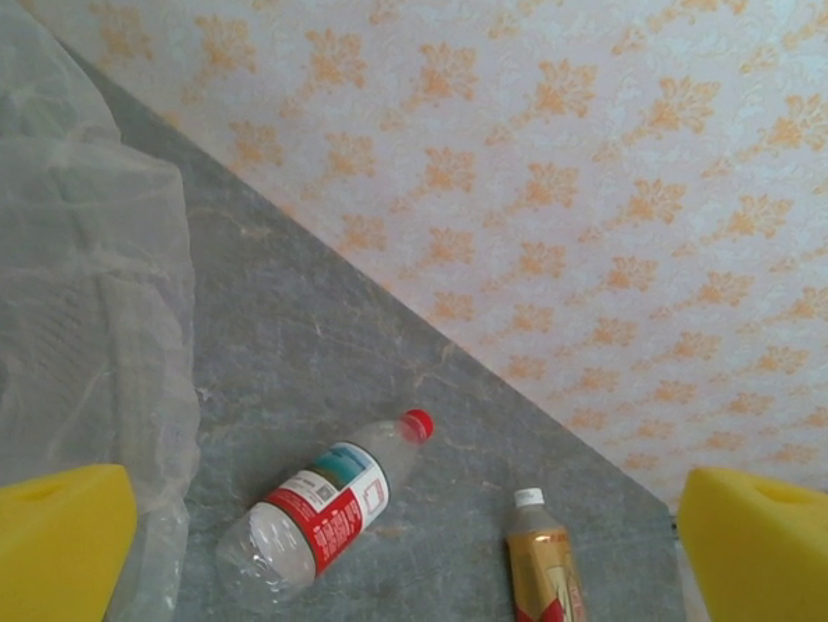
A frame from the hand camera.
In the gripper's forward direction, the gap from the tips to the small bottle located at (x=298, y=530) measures 7.6 in.
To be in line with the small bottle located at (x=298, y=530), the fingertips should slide 2.8 in left.
